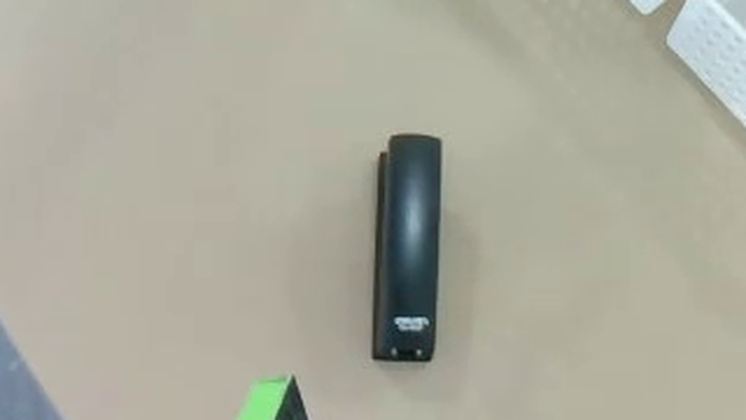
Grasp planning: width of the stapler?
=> 0.033 meters.
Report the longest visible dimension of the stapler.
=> 0.116 meters.
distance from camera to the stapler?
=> 0.421 meters.
